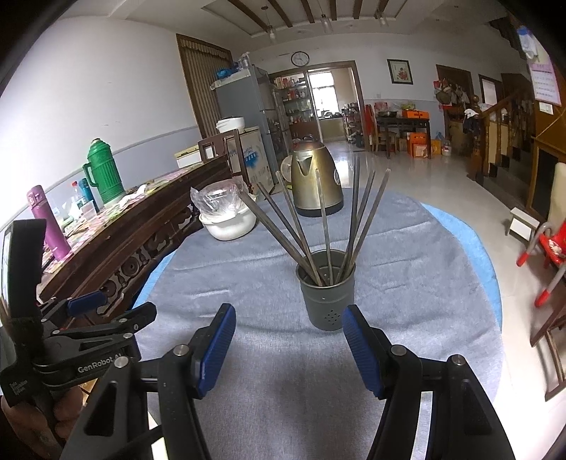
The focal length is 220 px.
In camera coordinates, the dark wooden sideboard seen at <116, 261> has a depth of 48.4 centimeters.
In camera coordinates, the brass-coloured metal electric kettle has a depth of 58.5 centimeters.
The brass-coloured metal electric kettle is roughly 14.7 centimeters across.
